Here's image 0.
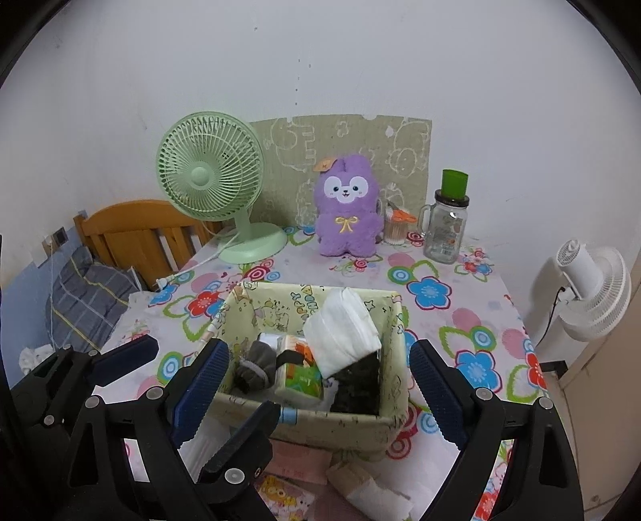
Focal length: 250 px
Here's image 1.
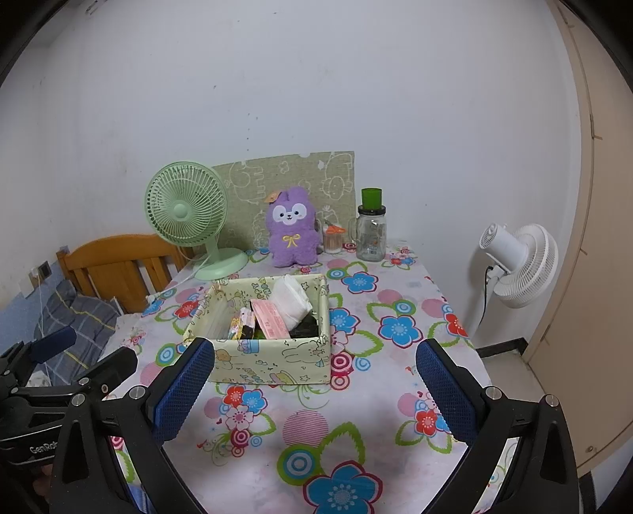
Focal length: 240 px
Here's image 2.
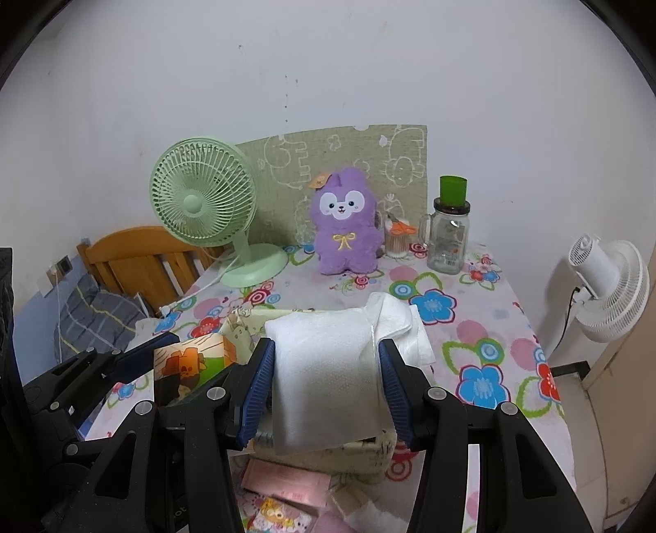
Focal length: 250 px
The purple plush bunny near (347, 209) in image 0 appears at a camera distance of forty-seven centimetres.
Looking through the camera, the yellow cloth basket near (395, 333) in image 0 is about twenty-three centimetres away.
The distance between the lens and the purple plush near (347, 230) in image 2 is forty-eight centimetres.
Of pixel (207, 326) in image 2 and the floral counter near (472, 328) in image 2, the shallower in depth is the floral counter near (472, 328) in image 2.
